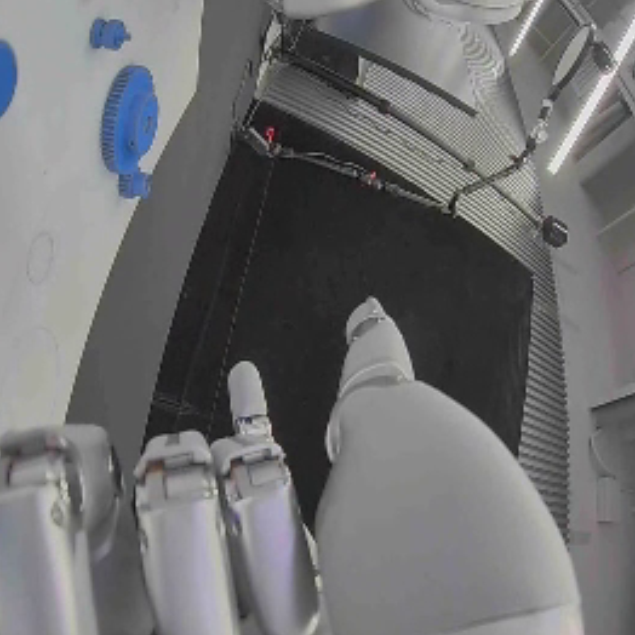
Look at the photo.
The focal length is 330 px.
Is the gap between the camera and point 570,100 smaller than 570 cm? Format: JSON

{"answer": true}

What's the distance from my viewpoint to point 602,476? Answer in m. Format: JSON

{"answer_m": 1.356}

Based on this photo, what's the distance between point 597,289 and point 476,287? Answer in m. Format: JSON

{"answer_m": 1.751}

